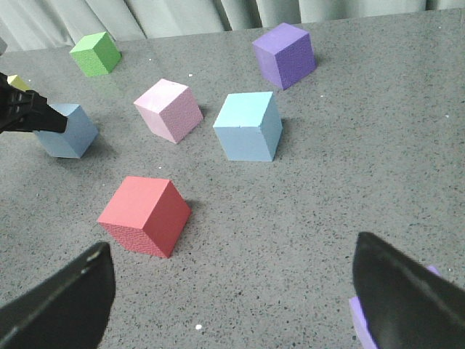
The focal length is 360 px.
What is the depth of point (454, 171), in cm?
34.9
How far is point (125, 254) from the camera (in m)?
0.407
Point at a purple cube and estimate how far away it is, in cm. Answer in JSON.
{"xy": [285, 54], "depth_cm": 48.6}
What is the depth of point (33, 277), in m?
0.429
